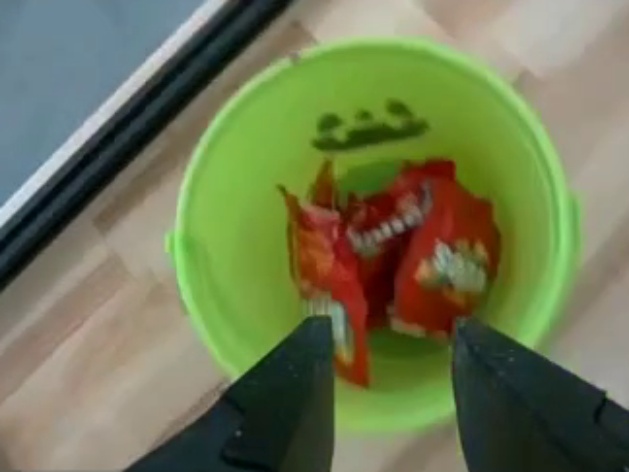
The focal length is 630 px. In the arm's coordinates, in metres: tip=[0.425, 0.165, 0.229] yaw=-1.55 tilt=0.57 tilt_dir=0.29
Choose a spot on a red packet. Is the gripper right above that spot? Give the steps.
Red packet: pixel (445, 274)
Spot straight below the gripper: (431, 353)
Offset right in the image: about 0.009 m
Offset up in the image: about 0.033 m
Image right, in the arm's axes = (cos(yaw), sin(yaw)) = (cos(-1.55), sin(-1.55)) = (0.021, -1.000)
Image up, in the arm's axes = (-sin(yaw), cos(yaw)) = (1.000, 0.021)
Move = offset right * image right + offset up * image up = 0.009 * (0.021, -1.000) + 0.033 * (1.000, 0.021) = (0.033, -0.008) m
Goal = tip + move = (0.425, 0.165) + (0.033, -0.008) = (0.458, 0.157) m
Length of the move = sqrt(0.033^2 + (-0.008)^2) = 0.034 m
Lined up (within 0.02 m)? 0.034 >= 0.02, so no
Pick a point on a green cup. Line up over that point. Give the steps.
Green cup: pixel (381, 101)
Spot straight below the gripper: (431, 353)
Offset right in the image: about -0.017 m
Offset up in the image: about 0.112 m
Image right, in the arm's axes = (cos(yaw), sin(yaw)) = (cos(-1.55), sin(-1.55)) = (0.021, -1.000)
Image up, in the arm's axes = (-sin(yaw), cos(yaw)) = (1.000, 0.021)
Move = offset right * image right + offset up * image up = -0.017 * (0.021, -1.000) + 0.112 * (1.000, 0.021) = (0.112, 0.019) m
Goal = tip + move = (0.425, 0.165) + (0.112, 0.019) = (0.537, 0.184) m
Length of the move = sqrt(0.112^2 + 0.019^2) = 0.114 m
Lined up before moving (within 0.02 m)? 0.114 >= 0.02, so no
